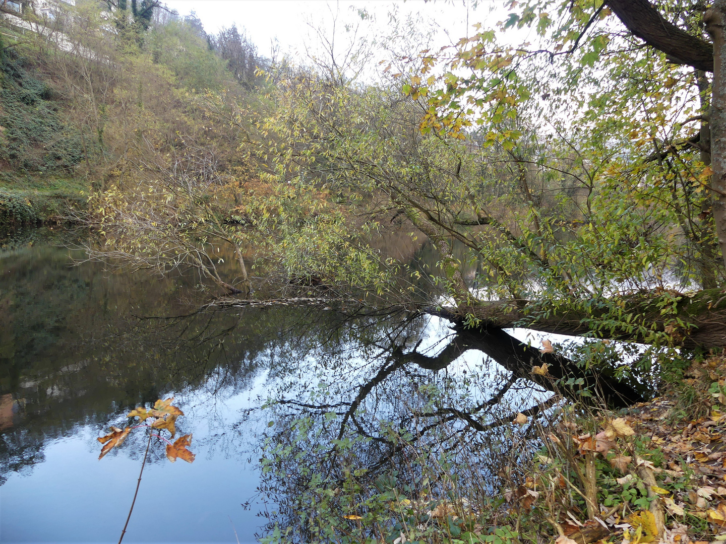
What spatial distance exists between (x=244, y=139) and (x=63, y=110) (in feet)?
76.3

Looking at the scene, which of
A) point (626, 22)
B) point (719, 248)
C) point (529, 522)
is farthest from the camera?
point (719, 248)

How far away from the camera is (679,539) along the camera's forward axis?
184cm

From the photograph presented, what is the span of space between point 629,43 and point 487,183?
2917 mm

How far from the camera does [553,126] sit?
6.68 meters

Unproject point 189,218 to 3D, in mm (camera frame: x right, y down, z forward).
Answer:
(-4714, -1444, 11258)

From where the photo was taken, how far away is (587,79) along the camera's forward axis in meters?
6.38

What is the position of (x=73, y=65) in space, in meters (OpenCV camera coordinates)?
(-17.69, -12.64, 25.33)

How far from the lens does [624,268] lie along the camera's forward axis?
4.64 m

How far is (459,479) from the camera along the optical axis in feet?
11.5

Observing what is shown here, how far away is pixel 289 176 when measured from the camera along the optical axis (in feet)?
33.9

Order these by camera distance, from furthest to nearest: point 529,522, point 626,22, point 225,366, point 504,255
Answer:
point 225,366
point 504,255
point 626,22
point 529,522

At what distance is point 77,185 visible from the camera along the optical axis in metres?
24.3

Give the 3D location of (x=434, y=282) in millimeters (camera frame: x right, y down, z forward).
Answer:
(1362, 206, 7863)

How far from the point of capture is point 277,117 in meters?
8.59

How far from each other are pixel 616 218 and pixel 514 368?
347 centimetres

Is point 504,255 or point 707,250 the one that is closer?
point 707,250

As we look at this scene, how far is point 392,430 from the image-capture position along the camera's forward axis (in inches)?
178

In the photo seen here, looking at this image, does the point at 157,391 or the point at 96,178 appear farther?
the point at 96,178

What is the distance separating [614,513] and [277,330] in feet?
27.7

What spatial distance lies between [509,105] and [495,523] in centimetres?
347

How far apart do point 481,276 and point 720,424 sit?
386 cm

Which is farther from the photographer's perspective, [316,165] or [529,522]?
[316,165]
